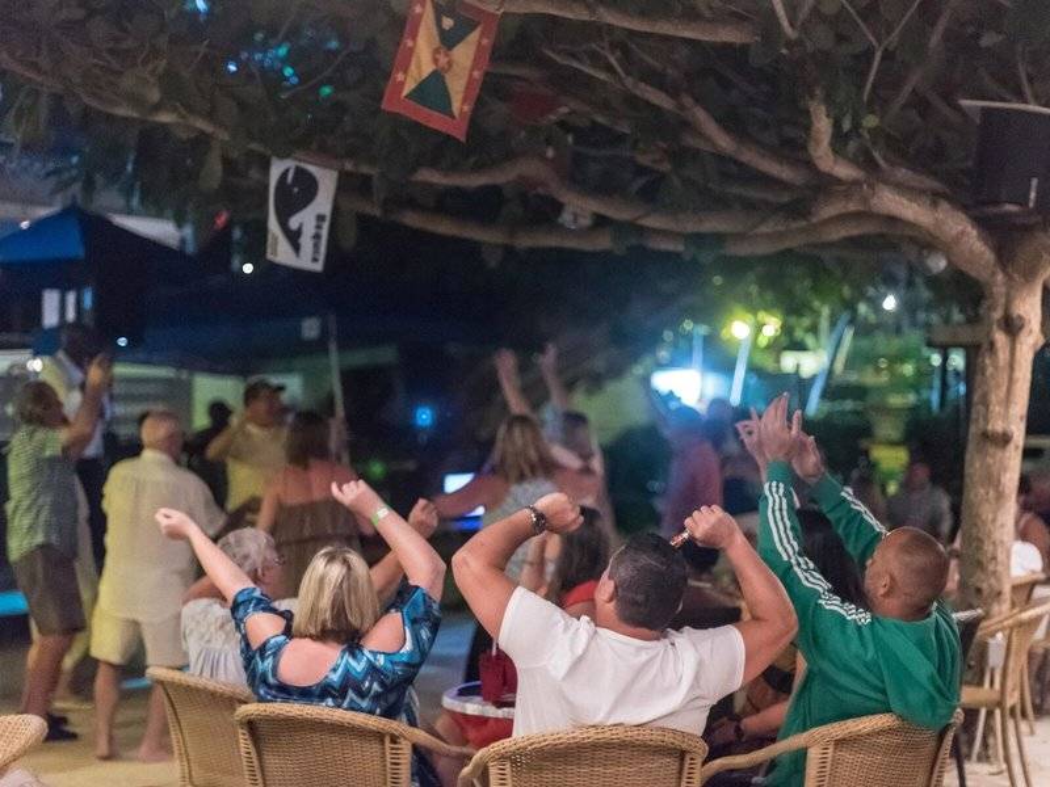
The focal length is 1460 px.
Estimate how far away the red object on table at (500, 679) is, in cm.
457.0
